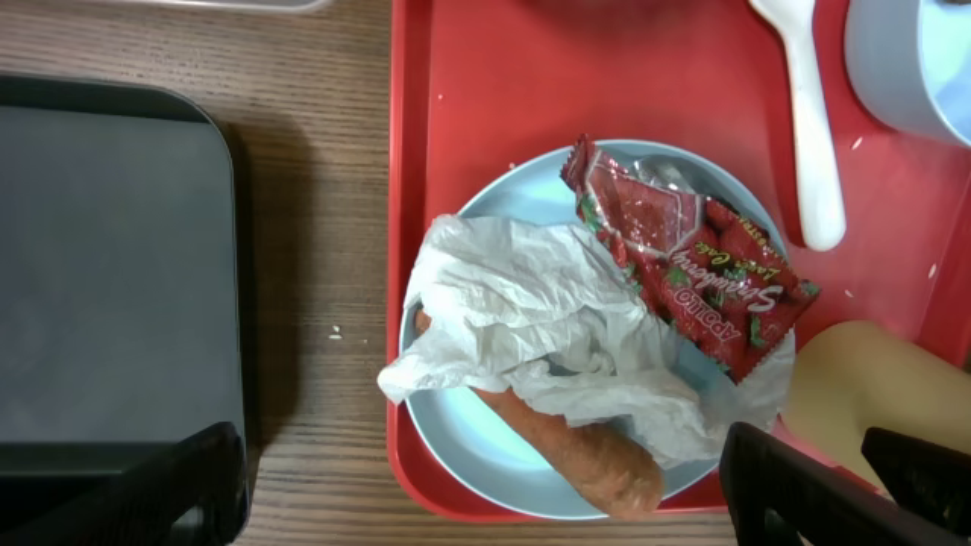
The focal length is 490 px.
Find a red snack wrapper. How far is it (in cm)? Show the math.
Position in the image: (716, 282)
Endpoints: (637, 290), (713, 200)
Span in the image = sqrt((713 - 637)^2 + (290 - 200)^2) = 118 px
Real span: about 5.0 cm
Depth = focal length * real span / span in the image = 490 * 5.0 / 118 = 20.8 cm
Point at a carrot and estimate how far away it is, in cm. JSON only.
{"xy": [601, 461], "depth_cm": 22.1}
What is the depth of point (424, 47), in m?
0.197
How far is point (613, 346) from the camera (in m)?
0.215
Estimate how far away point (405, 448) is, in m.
0.238
